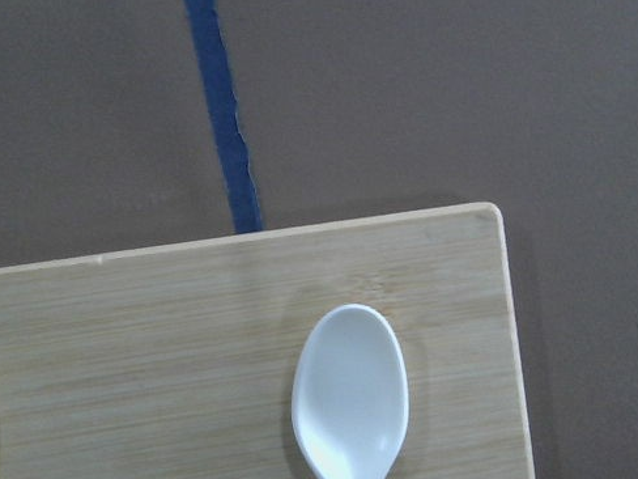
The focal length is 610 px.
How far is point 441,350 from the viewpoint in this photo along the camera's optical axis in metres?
0.181

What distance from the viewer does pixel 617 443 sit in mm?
198

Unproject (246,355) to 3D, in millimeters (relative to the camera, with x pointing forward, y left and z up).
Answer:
(177, 21, -34)

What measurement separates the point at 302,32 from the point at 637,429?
169 millimetres

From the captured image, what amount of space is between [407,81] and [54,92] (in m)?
0.109

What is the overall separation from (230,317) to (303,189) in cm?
4.7

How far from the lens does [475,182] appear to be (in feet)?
0.643

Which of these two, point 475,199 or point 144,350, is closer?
point 144,350

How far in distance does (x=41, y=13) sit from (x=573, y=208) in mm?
178

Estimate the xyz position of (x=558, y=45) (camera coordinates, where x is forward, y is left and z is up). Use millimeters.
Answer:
(198, -77, 63)

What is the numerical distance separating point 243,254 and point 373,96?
0.215 feet

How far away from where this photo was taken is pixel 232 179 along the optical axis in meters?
0.192

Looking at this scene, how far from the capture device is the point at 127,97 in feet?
0.624

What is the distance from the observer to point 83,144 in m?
0.189

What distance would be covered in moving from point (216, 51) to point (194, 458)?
12.3 cm

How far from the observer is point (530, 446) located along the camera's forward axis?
183 millimetres

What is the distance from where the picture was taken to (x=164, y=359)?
0.176 m

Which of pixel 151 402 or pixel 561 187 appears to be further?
pixel 561 187

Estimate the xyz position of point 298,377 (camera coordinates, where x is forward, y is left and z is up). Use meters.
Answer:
(0.171, 0.006, -0.039)

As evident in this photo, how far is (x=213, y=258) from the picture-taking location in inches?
6.98
